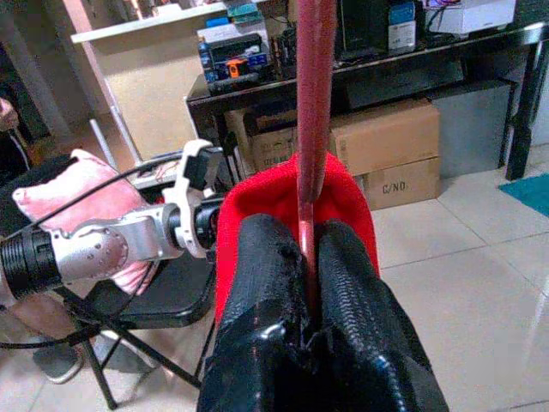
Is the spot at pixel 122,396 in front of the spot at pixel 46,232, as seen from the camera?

no

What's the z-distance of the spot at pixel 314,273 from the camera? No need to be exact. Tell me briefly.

Roughly 76 millimetres from the viewpoint.

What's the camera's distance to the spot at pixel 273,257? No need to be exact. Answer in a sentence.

Its depth is about 70 millimetres.

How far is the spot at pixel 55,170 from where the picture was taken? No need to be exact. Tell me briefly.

Roughly 894 millimetres from the viewpoint.

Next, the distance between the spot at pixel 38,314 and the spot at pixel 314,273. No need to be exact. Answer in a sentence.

It's about 1276 millimetres.

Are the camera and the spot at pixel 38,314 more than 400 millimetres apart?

yes

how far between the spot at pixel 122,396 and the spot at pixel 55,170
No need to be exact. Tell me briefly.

Just about 708 millimetres.

